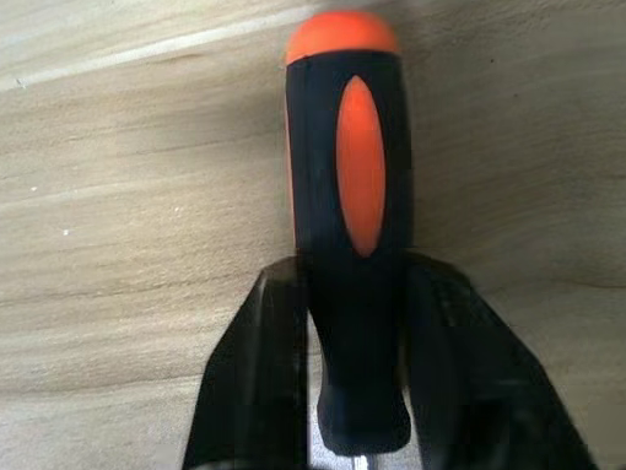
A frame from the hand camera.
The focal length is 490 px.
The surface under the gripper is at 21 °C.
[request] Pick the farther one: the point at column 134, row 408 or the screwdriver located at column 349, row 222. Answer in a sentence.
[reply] Comparing how far the point at column 134, row 408 and the screwdriver located at column 349, row 222 are from the camera, the farther is the point at column 134, row 408.
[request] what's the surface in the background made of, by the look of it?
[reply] Wood, or a wood-look laminate
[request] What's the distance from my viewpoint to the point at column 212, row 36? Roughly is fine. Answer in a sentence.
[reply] Seen from the camera, the point at column 212, row 36 lies at a depth of 12 cm.
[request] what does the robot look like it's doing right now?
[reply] It seems to be grasping a screwdriver by its handle, either picking it up or setting it down.
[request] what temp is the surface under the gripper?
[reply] 21 °C
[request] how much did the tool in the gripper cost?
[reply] The photo doesn't show a price, so I can't tell.
